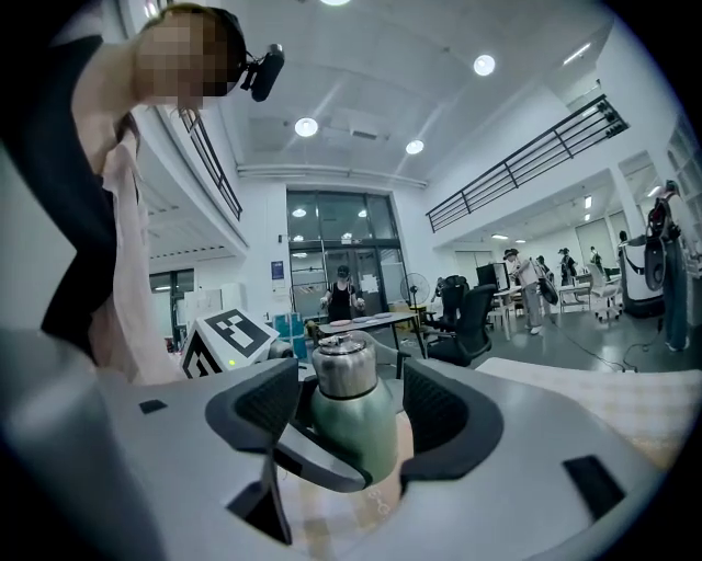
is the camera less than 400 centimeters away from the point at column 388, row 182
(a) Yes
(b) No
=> b
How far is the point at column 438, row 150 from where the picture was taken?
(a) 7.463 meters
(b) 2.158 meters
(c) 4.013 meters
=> c
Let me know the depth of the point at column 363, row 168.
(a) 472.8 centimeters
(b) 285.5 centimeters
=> a
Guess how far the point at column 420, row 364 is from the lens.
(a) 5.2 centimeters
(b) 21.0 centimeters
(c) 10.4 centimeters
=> c
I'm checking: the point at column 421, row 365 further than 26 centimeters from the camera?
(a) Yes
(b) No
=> b
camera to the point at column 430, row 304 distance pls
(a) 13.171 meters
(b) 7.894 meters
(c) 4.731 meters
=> c
